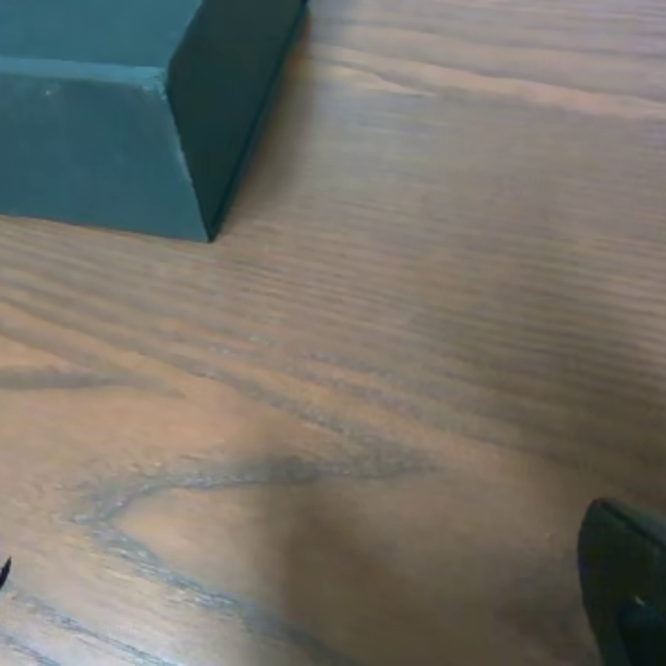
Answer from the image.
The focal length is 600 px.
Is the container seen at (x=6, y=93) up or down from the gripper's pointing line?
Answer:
Up
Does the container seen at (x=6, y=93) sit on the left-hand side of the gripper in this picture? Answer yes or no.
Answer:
Yes
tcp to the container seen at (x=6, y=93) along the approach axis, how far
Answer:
147 mm
